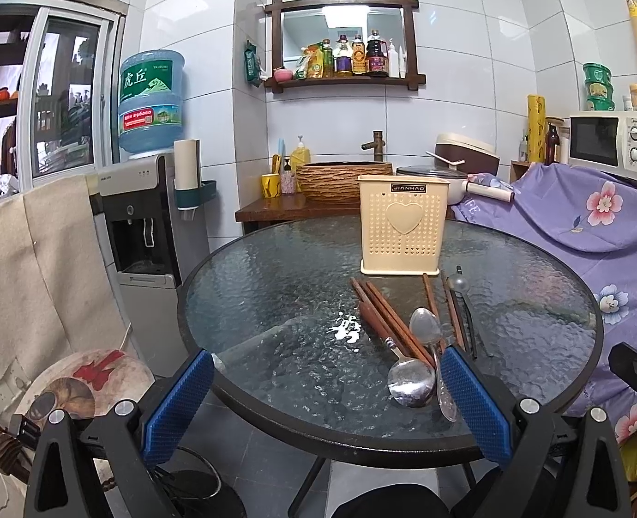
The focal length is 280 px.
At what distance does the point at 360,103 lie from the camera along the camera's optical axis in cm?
121.8

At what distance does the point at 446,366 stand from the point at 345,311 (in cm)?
26.4

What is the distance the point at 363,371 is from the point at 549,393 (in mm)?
198

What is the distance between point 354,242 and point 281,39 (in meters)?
1.209

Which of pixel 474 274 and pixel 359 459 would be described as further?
pixel 474 274

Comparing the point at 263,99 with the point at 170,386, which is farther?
the point at 263,99

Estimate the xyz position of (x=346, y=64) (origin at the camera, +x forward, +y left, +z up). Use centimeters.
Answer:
(107.8, -12.2, 89.3)

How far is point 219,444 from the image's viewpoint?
0.841m

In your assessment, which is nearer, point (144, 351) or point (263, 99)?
point (144, 351)

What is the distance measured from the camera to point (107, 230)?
863 mm

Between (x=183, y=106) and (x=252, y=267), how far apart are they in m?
0.873

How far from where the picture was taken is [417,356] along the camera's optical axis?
0.260 m

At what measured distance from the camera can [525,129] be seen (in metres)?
1.106

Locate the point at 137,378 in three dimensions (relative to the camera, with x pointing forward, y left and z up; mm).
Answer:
(372, 305, -195)

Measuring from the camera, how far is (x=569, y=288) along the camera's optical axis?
0.358 m

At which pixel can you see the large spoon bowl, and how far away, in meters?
(410, 381), 0.225 meters

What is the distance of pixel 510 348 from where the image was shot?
257 millimetres

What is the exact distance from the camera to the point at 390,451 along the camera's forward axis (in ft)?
0.548
